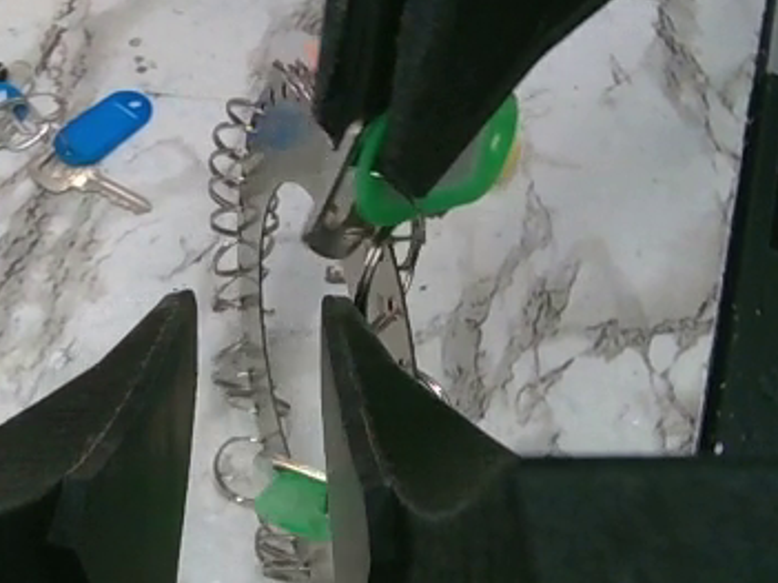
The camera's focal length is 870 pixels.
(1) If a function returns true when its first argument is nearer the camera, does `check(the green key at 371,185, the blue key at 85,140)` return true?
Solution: yes
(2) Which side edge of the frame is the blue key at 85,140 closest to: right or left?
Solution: left
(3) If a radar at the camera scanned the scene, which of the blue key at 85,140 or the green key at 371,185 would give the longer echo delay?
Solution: the blue key
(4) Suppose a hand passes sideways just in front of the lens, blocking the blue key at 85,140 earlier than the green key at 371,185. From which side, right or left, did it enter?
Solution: left
